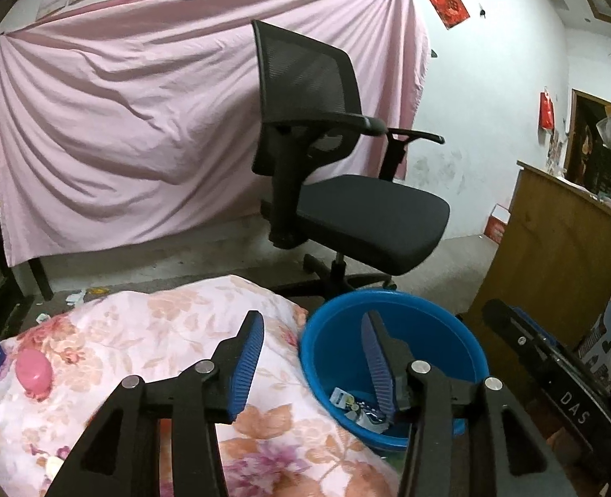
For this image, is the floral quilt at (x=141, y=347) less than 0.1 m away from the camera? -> No
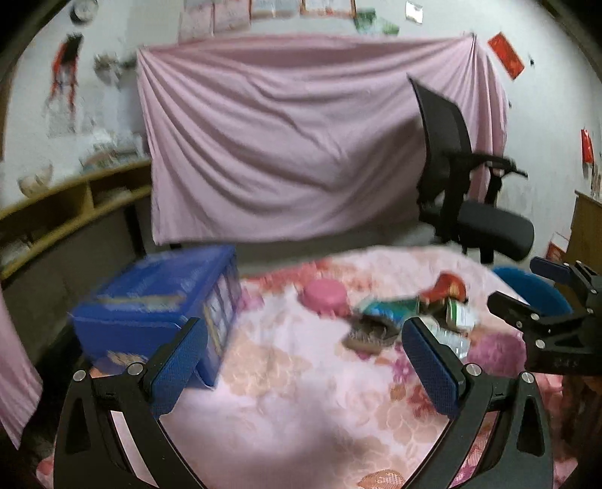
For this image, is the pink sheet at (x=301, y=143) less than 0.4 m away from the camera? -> No
